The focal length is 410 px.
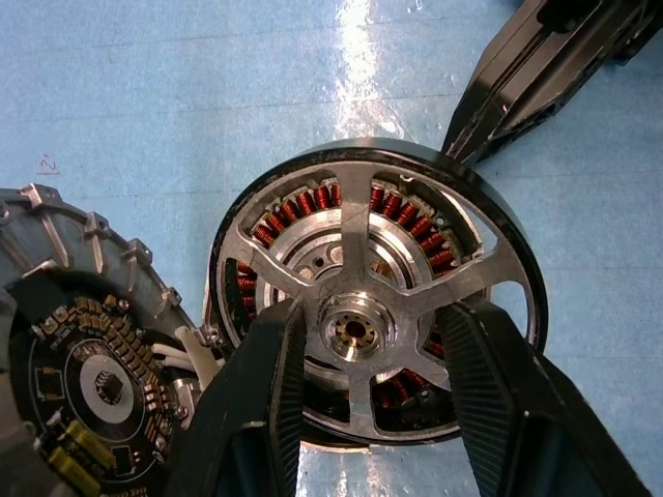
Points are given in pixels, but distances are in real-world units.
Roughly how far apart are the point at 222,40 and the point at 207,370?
18.1cm

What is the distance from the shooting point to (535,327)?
92 mm

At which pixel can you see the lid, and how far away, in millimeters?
(93, 383), 88 millimeters

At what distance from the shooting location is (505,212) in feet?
0.280

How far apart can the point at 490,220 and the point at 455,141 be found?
2.98 inches

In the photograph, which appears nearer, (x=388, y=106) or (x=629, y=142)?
(x=629, y=142)

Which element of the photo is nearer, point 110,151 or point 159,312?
point 159,312

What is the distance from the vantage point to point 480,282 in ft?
0.302

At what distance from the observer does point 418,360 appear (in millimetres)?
103

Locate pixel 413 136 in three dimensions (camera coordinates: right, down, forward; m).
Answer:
(0.036, -0.052, 0.182)

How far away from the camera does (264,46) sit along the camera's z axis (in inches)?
8.21

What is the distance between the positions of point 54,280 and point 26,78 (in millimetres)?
217

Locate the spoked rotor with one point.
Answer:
[351, 207]

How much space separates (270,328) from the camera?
0.085 m

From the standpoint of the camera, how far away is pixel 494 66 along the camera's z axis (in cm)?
14.2

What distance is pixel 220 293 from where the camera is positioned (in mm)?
118

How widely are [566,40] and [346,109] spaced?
92 millimetres

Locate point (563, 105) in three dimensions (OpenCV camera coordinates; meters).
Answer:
(0.084, -0.054, 0.147)

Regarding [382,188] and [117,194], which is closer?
[382,188]
